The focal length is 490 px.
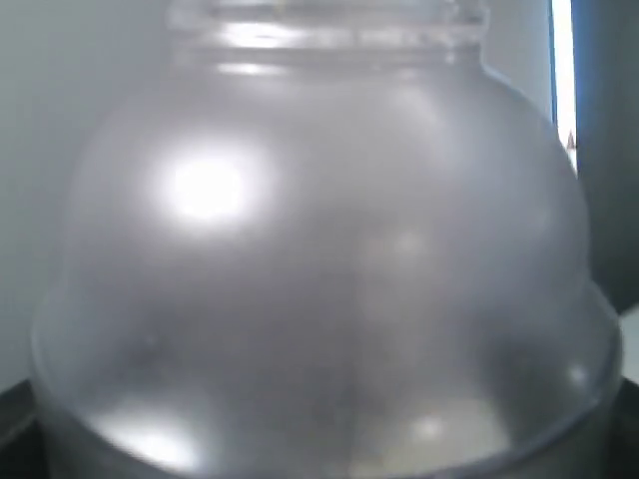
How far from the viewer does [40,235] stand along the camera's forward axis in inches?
31.47

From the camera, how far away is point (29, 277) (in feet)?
2.61

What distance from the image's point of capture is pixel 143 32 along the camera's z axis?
88.0cm

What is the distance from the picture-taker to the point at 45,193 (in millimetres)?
803
